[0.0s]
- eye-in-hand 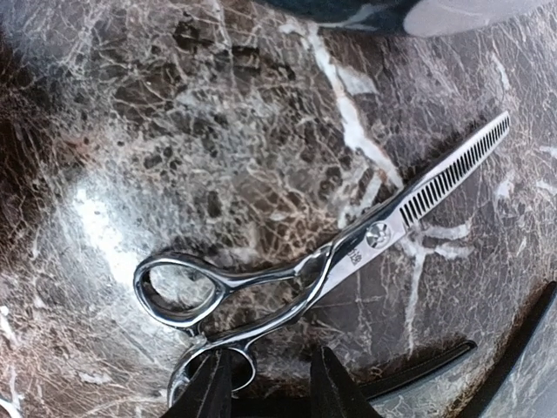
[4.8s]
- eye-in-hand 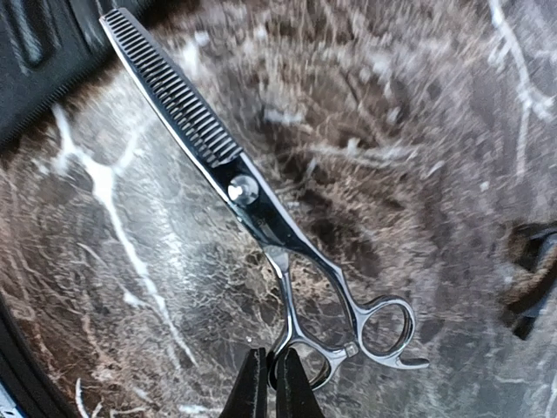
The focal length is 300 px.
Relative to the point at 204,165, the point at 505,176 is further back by 4.2 centimeters.
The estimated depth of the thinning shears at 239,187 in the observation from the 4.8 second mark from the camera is 7.9 centimeters.
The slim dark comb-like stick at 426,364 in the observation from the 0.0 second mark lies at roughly 10.1 centimeters from the camera.
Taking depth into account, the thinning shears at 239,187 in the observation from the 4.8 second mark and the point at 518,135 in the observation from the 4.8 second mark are 14.5 centimeters apart.
